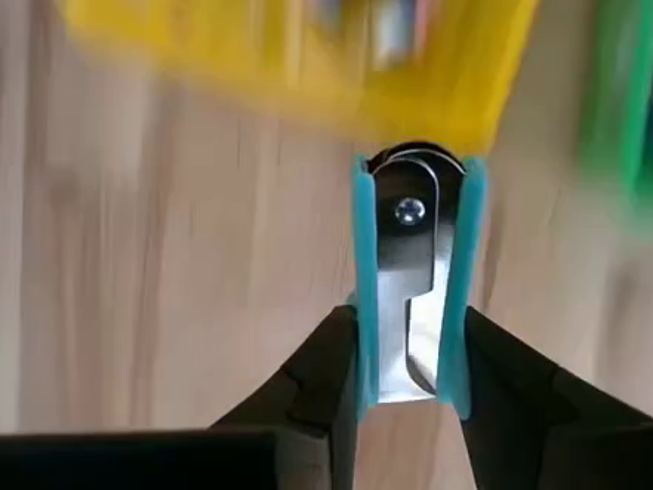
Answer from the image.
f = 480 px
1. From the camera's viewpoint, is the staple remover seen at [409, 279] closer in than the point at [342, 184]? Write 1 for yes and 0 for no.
1
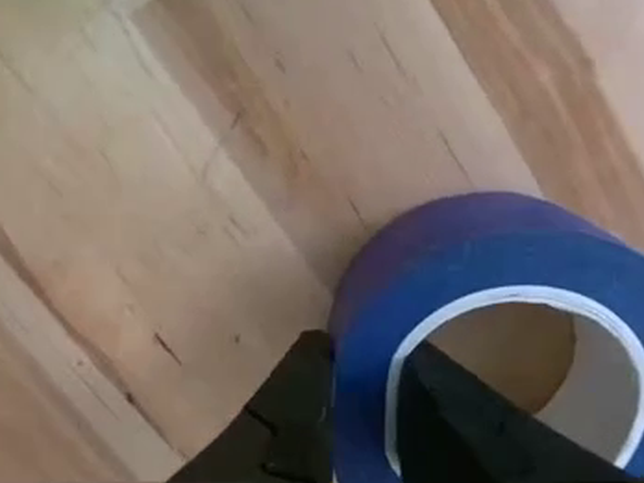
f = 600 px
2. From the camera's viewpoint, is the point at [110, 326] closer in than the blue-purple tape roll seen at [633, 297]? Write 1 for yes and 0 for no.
0
